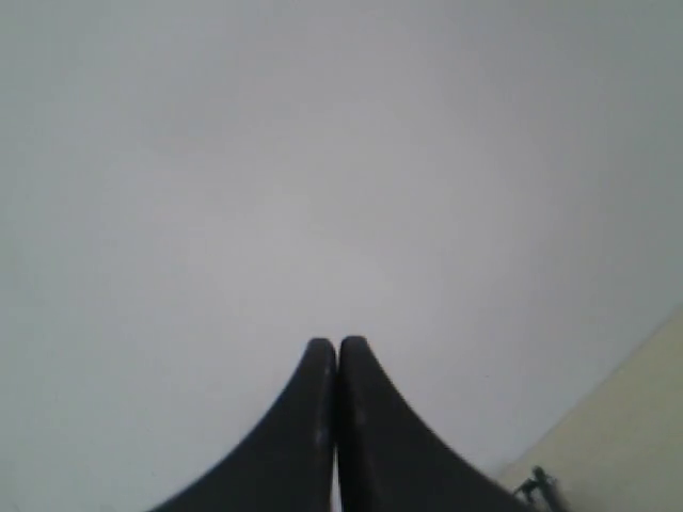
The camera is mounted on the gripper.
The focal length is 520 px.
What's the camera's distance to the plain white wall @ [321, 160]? 64.1 cm
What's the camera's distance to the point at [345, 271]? 65.5 cm
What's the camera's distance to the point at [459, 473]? 6.8 cm
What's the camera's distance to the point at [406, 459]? 7.1 cm
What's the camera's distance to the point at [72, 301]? 68.6 cm
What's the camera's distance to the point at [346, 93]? 62.9 cm
